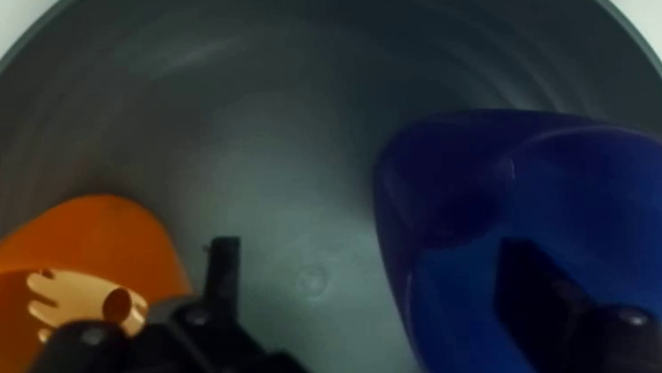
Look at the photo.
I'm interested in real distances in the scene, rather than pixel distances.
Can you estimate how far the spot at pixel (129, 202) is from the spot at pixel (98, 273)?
about 8.2 centimetres
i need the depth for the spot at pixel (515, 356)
about 17.2 centimetres
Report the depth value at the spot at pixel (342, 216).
about 24.4 centimetres
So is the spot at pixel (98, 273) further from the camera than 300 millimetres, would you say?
nope
